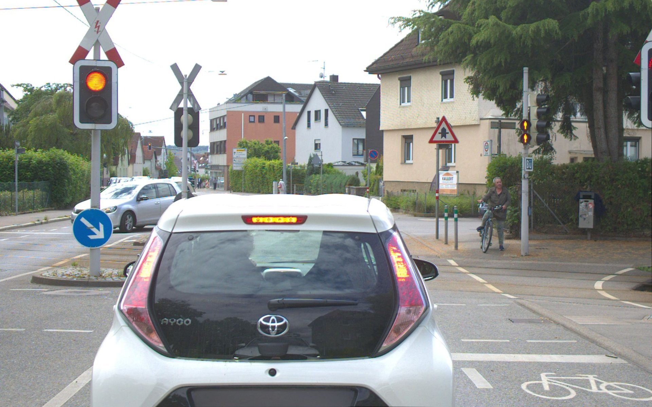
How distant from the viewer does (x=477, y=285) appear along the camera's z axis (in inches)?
763

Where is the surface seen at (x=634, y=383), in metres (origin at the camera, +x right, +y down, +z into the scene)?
(2.49, 1.47, 9.32)

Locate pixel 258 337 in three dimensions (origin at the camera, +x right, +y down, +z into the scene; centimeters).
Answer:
(-28, 58, 490)

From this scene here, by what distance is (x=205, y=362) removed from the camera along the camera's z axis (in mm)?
4945

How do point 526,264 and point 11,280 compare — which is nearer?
point 11,280

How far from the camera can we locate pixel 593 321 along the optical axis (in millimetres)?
13752

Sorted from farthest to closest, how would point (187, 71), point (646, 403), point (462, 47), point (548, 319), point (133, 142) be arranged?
point (133, 142), point (187, 71), point (462, 47), point (548, 319), point (646, 403)

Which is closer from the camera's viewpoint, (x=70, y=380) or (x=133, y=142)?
(x=70, y=380)

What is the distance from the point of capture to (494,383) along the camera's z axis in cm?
921

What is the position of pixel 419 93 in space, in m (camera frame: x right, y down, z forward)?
(4.60, -5.07, 56.09)

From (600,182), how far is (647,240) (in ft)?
5.71

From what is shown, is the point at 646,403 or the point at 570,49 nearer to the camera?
the point at 646,403

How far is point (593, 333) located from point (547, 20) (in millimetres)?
16427

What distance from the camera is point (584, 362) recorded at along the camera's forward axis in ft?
34.6

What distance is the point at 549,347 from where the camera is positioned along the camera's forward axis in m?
11.6

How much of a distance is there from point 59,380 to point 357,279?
4579 millimetres

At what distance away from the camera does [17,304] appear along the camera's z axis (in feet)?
47.0

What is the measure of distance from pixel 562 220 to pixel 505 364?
1854 cm

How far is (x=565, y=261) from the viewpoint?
24.1 metres

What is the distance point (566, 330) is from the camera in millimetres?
13133

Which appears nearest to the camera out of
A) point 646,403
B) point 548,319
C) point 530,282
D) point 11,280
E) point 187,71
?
point 646,403

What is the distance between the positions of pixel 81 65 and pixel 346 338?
13.0m

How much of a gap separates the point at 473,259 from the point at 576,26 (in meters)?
5.94
